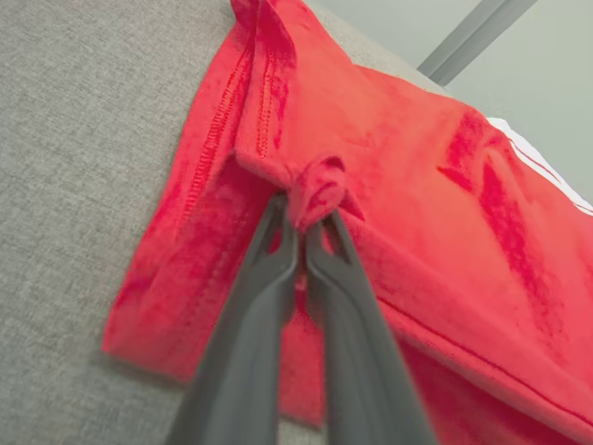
**Find out if the point at 431,249 is farther than 30 cm from the camera
1: No
2: Yes**
1

**Is distance camera to the point at 548,256 smaller than 10 cm?
1: No
2: Yes**
1

**does the point at 558,81 exceed 100 cm in distance from the camera
1: No
2: Yes**
1

**How far are the point at 498,181 and the point at 536,306 from each other?
1: 32.9 cm
2: 7.9 cm
3: 66.9 cm
4: 16.1 cm**
2

**How far is the point at 548,256 to the point at 431,249?
1: 23.8 cm
2: 9.8 cm
3: 15.3 cm
4: 37.2 cm**
2

**What's the distance from my viewpoint to the point at 536,306?
1: 66.1 cm
2: 46.0 cm
3: 31.9 cm
4: 22.2 cm**
4

**Is the distance from the camera to the point at 578,310 smaller than the distance from the camera to the point at 143,380?
1: Yes
2: No**
2

**I'd like the distance from the camera to the point at 498,181.
1: 26.1 cm
2: 40.9 cm**
1

